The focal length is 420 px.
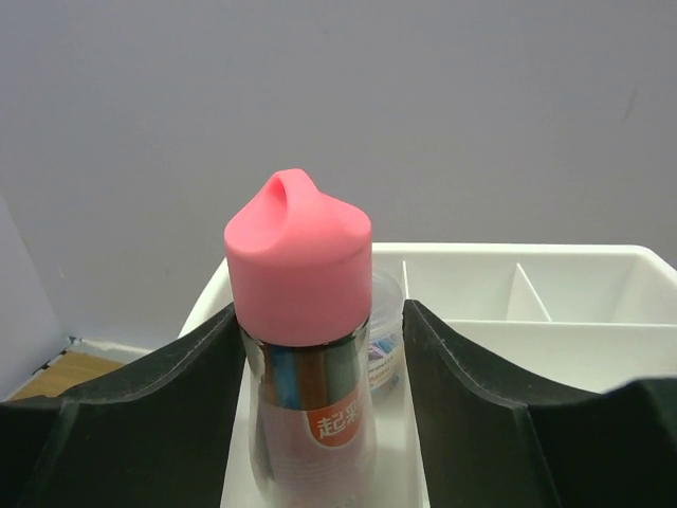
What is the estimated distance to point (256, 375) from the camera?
124 mm

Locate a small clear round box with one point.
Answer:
(384, 318)

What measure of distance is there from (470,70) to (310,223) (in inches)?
10.36

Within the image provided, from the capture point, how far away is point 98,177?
45.9 centimetres

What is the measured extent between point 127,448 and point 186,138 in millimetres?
386

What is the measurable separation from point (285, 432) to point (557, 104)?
0.297 m

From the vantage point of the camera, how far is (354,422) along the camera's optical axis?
132 mm

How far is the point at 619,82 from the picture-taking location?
0.284 meters

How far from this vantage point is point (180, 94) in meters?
0.384

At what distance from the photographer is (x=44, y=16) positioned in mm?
384

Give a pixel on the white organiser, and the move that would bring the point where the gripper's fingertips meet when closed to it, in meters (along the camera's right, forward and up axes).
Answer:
(528, 255), offset (0.100, 0.060, 0.020)

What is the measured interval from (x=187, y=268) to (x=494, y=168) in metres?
0.349

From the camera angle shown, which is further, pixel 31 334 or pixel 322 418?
pixel 31 334

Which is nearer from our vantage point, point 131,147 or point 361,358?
point 361,358

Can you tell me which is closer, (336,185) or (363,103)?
(363,103)

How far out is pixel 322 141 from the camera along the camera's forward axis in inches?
14.39

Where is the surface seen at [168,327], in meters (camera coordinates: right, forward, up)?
(-0.227, 0.544, -0.094)

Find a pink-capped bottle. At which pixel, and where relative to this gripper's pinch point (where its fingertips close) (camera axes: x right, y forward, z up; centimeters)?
(299, 264), offset (-0.4, -4.7, 1.8)

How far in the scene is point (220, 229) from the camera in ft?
1.457

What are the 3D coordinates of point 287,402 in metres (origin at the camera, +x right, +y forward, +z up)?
(-0.016, 0.121, -0.043)
